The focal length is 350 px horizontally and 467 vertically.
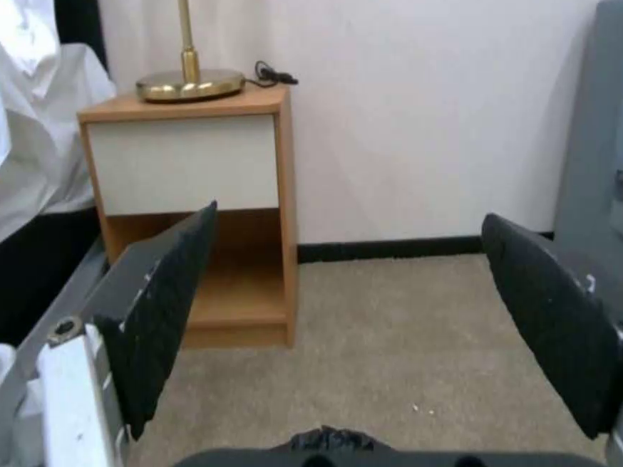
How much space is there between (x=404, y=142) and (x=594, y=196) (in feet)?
1.69

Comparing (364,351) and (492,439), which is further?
(364,351)

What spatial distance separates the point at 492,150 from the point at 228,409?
2.971ft

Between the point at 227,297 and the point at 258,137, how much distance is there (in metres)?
0.35

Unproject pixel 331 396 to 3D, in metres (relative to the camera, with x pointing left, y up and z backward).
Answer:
(-0.043, -0.256, -0.731)

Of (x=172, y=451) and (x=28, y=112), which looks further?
(x=172, y=451)

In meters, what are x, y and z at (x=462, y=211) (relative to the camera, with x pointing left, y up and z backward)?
(-0.480, 0.052, -1.081)

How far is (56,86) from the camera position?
720mm

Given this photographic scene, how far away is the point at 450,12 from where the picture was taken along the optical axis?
91.6 centimetres

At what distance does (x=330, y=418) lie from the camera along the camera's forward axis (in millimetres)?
692

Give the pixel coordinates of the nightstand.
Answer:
(193, 203)

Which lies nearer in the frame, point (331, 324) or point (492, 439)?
point (492, 439)

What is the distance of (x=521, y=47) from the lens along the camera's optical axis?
93.8cm

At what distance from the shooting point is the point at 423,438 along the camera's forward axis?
0.65m

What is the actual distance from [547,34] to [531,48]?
47mm

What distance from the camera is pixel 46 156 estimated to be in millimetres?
535

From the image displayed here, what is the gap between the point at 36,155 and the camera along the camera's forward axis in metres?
0.51

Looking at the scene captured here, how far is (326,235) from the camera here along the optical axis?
3.642ft
